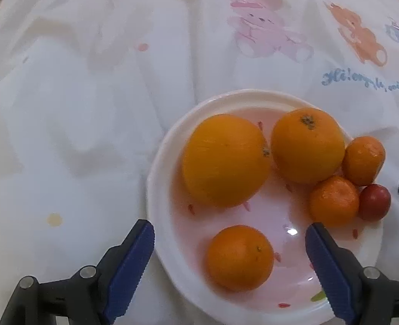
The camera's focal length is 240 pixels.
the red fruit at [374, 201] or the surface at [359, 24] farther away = surface at [359, 24]
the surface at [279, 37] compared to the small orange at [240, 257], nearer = small orange at [240, 257]
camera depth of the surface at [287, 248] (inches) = 6.7
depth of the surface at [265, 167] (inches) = 5.8
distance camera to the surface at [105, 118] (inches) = 7.2
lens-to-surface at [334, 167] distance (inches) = 6.3
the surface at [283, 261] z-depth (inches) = 6.5
